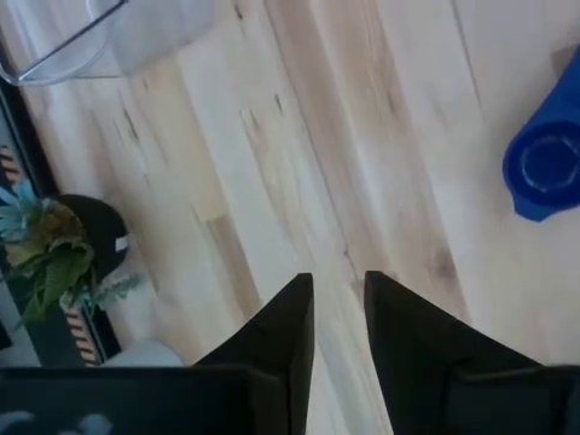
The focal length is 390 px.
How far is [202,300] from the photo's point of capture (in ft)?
1.32

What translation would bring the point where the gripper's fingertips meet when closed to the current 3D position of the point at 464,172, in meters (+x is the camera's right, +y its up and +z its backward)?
(0.106, 0.051, -0.155)

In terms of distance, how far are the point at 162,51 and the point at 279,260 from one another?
0.22 meters

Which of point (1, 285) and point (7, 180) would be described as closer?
point (7, 180)

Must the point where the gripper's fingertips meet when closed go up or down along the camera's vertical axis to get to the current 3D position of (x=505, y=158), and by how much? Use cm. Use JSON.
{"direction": "up", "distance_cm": 5.6}

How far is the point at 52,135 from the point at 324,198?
0.34 metres

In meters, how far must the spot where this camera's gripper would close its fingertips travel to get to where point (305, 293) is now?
0.02

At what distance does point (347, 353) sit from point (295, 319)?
0.931 feet

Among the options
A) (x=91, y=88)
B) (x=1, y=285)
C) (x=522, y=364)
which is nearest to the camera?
(x=522, y=364)

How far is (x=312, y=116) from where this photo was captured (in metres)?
0.30

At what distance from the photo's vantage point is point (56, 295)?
1.116 feet

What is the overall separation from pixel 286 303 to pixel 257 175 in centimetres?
26.4

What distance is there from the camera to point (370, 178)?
0.29 m

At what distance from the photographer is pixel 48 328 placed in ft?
6.99

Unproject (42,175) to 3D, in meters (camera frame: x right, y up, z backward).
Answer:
(-0.286, 0.048, -0.459)

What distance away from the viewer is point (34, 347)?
2244mm

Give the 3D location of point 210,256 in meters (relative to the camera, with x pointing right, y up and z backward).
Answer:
(-0.077, -0.038, -0.384)

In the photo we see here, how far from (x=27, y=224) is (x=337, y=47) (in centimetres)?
29.4

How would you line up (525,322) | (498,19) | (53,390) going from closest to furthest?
1. (53,390)
2. (498,19)
3. (525,322)

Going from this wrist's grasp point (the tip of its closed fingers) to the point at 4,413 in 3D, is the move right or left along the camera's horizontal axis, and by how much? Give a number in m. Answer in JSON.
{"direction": "left", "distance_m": 0.040}

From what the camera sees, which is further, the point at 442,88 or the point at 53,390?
the point at 442,88

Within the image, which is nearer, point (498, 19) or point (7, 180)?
point (498, 19)

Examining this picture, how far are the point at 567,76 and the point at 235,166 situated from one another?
0.808 feet

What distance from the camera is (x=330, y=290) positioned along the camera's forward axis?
1.087ft

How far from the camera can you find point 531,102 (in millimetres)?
238

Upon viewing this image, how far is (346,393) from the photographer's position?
1.136 feet

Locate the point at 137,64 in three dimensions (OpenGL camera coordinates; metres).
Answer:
(-0.144, 0.144, -0.373)
